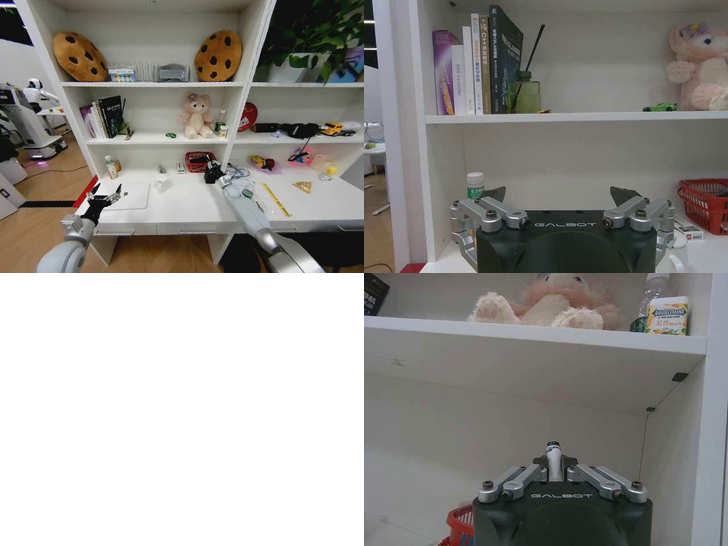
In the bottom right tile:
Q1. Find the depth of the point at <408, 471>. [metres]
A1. It's about 0.50 m away.

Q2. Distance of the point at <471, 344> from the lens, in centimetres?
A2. 28 cm, roughly.

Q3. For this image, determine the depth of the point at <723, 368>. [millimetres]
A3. It's roughly 185 mm from the lens.

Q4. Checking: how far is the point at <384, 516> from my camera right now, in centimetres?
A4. That's 48 cm.

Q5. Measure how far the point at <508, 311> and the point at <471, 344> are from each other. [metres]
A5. Close to 0.07 m.

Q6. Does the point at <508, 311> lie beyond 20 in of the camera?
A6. nope

